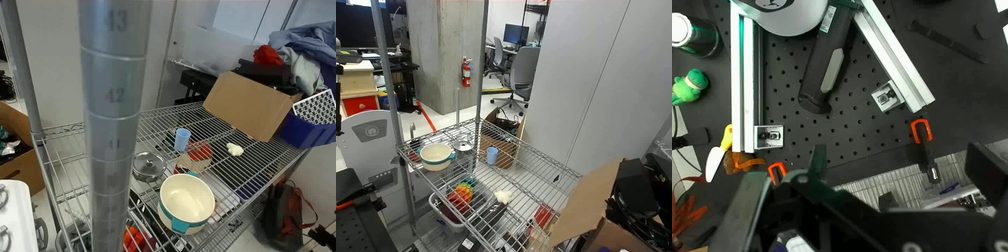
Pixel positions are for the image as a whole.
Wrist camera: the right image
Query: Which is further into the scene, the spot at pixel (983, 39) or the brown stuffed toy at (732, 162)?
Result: brown stuffed toy at (732, 162)
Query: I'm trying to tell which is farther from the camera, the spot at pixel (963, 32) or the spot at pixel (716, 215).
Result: spot at pixel (716, 215)
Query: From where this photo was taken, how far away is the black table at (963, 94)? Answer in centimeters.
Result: 43.0
